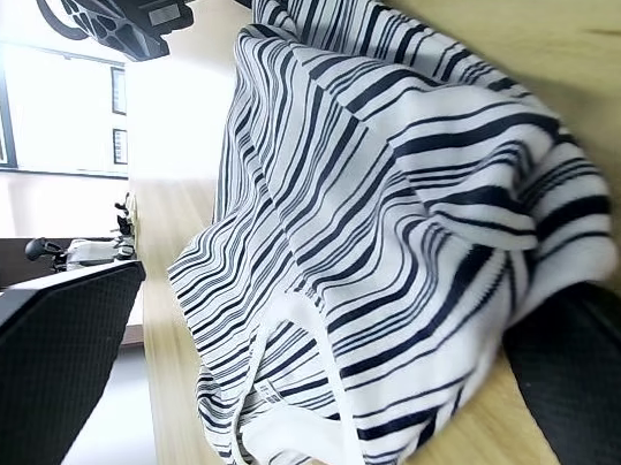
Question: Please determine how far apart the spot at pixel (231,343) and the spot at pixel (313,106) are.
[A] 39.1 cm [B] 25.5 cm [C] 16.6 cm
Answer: [C] 16.6 cm

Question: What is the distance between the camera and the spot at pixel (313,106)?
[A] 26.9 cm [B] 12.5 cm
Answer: [B] 12.5 cm

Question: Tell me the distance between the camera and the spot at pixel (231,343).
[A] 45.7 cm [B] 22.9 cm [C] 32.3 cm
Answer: [B] 22.9 cm

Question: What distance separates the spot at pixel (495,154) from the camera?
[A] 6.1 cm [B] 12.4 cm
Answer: [A] 6.1 cm

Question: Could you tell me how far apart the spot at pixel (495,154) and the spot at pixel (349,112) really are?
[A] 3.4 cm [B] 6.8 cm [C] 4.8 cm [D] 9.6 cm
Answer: [B] 6.8 cm

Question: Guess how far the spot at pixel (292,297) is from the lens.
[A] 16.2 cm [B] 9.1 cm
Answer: [A] 16.2 cm

